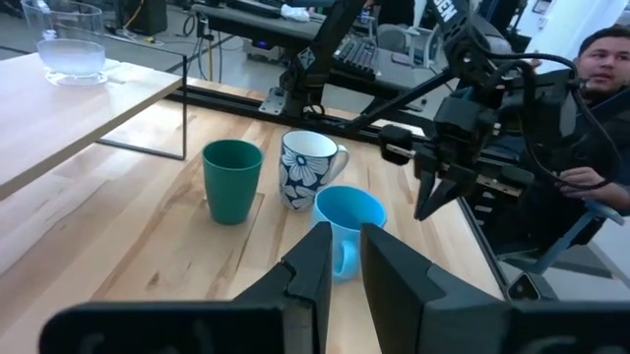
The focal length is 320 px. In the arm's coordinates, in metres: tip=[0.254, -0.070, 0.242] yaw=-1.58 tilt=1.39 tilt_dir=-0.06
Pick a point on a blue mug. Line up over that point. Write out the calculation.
Blue mug: at (313, 158)
Spot straight below the gripper: below the image
Error right in the image ≈ 0.017 m
Error up in the image ≈ 0.316 m
Image right, in the arm's axes = (cos(yaw), sin(yaw)) = (cos(-1.58), sin(-1.58)) = (-0.009, -1.000)
Image up, in the arm's axes = (-sin(yaw), cos(yaw)) = (1.000, -0.009)
Move = error right × image right + error up × image up = 0.017 × (-0.009, -1.000) + 0.316 × (1.000, -0.009) = (0.316, -0.020) m
Target = tip + move = (0.254, -0.070) + (0.316, -0.020) = (0.570, -0.090) m
Distance to move = √(0.316² + (-0.020)²) = 0.317 m
Lined up before the move (within 0.02 m)? 0.317 ≥ 0.02, so no
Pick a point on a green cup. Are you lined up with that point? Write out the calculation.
Green cup: at (232, 156)
Spot straight below the gripper: below the image
Error right in the image ≈ -0.094 m
Error up in the image ≈ 0.323 m
Image right, in the arm's axes = (cos(yaw), sin(yaw)) = (cos(-1.58), sin(-1.58)) = (-0.009, -1.000)
Image up, in the arm's axes = (-sin(yaw), cos(yaw)) = (1.000, -0.009)
Move = error right × image right + error up × image up = -0.094 × (-0.009, -1.000) + 0.323 × (1.000, -0.009) = (0.324, 0.091) m
Target = tip + move = (0.254, -0.070) + (0.324, 0.091) = (0.578, 0.021) m
Distance to move = √(0.324² + 0.091²) = 0.337 m
Lined up (within 0.02 m)? 0.337 ≥ 0.02, so no
